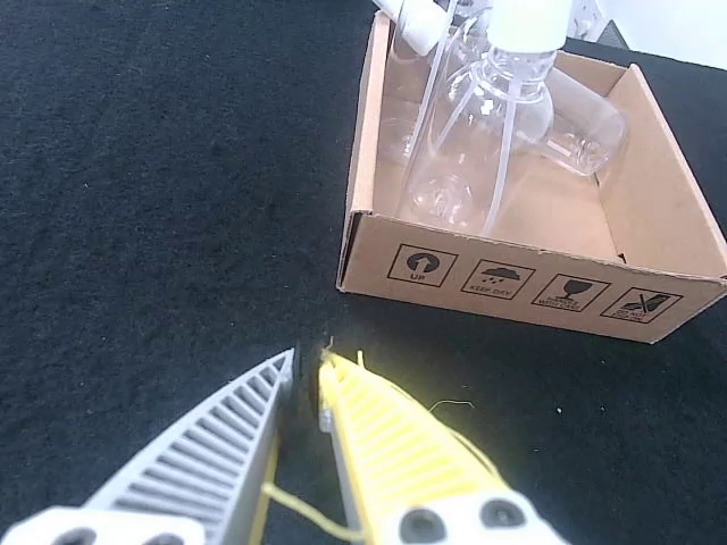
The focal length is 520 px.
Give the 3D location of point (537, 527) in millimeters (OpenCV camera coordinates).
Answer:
(27, 37, 74)

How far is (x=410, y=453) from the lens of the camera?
0.096m

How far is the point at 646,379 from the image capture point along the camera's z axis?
230 mm

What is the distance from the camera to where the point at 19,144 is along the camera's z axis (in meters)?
0.243

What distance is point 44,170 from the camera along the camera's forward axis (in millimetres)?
237

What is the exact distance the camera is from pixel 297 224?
246 mm

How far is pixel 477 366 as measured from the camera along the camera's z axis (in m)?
0.219

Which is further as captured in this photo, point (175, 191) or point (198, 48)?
point (198, 48)

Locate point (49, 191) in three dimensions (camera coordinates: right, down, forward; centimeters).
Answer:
(-13.5, -3.4, 23.1)

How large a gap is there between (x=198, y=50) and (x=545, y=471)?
0.284 m

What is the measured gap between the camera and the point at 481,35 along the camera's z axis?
206 millimetres

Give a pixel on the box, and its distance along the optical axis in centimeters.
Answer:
[523,290], 21.3 centimeters

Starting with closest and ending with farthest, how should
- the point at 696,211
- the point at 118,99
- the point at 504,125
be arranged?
1. the point at 504,125
2. the point at 696,211
3. the point at 118,99

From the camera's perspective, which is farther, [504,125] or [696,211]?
[696,211]

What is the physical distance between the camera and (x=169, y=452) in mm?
93

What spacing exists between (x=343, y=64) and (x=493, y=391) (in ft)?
0.719

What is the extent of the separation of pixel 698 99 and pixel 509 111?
0.294 m

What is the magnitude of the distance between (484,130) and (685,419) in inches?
6.07
